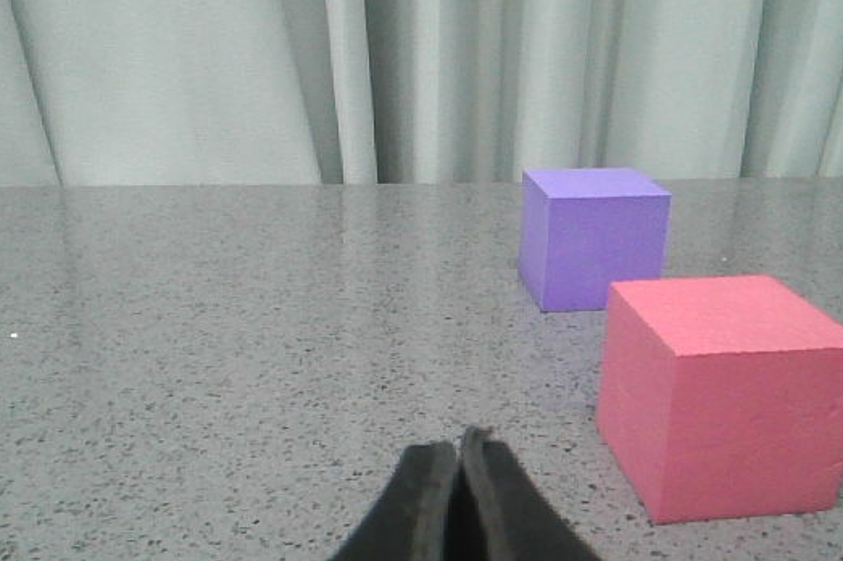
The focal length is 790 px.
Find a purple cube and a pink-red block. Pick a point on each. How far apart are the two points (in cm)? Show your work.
Purple cube: pixel (593, 224), depth ≈ 38.3 cm
Pink-red block: pixel (730, 379), depth ≈ 22.9 cm
Difference across the image ≈ 6.3 cm
Depth difference = 38.3 − 22.9 = 15.4 cm
Distance = √(difference across the image² + depth difference²) = √(6.3² + 15.4²) = 16.6 cm
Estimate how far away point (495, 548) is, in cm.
8.6
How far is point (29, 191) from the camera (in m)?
0.59
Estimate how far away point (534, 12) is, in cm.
61.4
